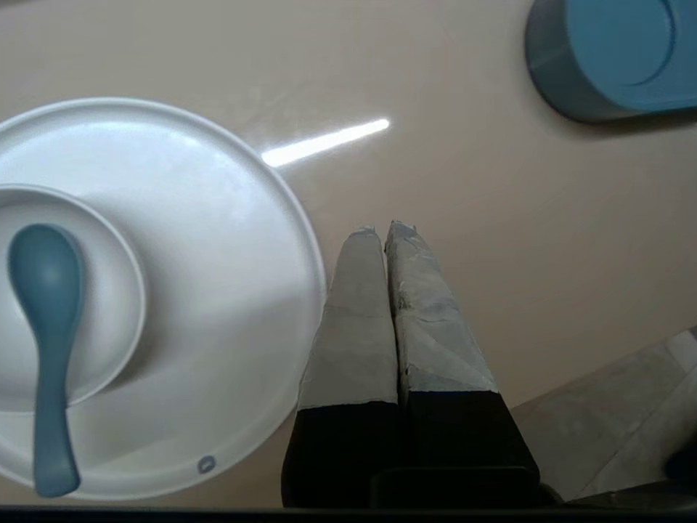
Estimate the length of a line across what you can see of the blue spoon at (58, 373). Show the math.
Actual size ≈ 13.5 cm
Endpoints: (40, 224), (73, 490)
Size in the image = √((73 - 40)² + (490 - 224)²) = 268 px
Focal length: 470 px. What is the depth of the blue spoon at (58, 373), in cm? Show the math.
Depth = focal length × actual size / size in the image = 470 × 13.5 / 268 = 23.7 cm
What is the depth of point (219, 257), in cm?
29.0
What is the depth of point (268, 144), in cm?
29.8
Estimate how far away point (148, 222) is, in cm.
28.2
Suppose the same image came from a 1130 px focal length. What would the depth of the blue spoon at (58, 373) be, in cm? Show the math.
Depth = focal length × actual size / size in the image = 1130 × 13.5 / 268 = 56.9 cm
